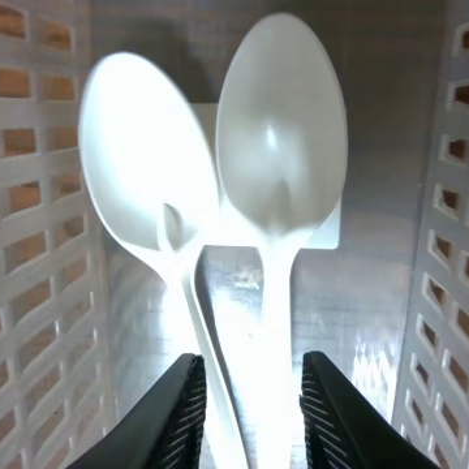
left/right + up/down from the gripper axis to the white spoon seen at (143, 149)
left 30 mm / up 42 mm
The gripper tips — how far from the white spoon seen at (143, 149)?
about 71 mm
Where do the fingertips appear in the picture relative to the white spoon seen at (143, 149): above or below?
below
